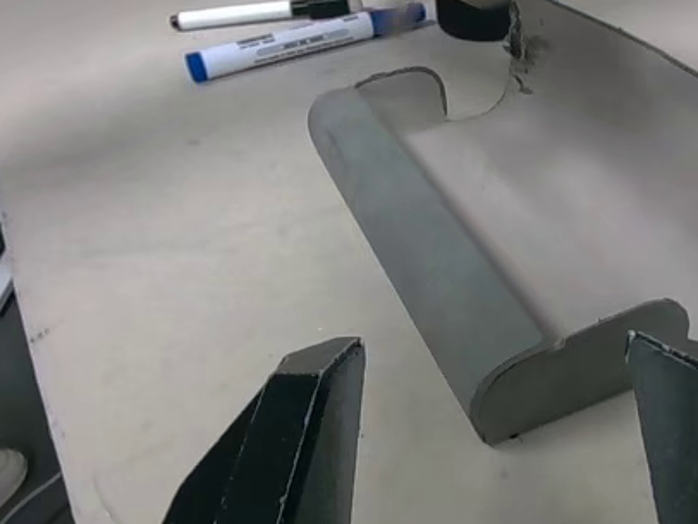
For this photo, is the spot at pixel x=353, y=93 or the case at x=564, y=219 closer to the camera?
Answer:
the case at x=564, y=219
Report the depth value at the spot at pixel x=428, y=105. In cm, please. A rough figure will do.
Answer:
approximately 28 centimeters
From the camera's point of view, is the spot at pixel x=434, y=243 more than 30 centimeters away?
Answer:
no
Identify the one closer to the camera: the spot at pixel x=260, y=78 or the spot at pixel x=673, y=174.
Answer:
the spot at pixel x=673, y=174
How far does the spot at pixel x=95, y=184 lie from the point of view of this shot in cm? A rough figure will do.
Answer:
approximately 30 centimeters
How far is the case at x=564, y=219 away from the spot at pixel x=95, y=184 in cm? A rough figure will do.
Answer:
approximately 19 centimeters
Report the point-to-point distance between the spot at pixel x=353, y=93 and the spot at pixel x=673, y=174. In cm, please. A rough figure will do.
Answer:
approximately 12 centimeters
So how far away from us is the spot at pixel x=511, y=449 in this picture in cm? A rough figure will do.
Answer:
approximately 16 centimeters
